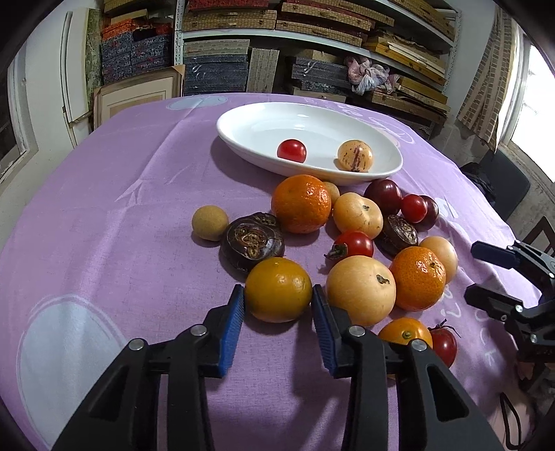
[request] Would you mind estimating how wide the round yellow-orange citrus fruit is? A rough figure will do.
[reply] 4 cm
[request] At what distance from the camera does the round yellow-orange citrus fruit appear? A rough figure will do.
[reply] 10 cm
